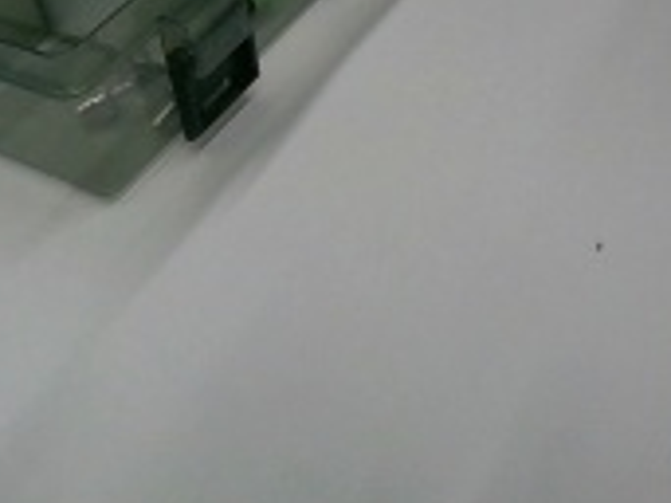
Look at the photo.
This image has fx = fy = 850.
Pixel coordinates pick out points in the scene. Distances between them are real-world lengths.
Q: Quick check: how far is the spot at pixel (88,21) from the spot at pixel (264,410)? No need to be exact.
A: about 13 centimeters
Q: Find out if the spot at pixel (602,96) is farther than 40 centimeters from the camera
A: no
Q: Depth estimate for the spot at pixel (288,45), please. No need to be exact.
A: about 24 centimeters
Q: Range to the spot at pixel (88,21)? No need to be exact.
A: about 23 centimeters
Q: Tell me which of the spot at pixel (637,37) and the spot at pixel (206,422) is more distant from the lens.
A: the spot at pixel (637,37)
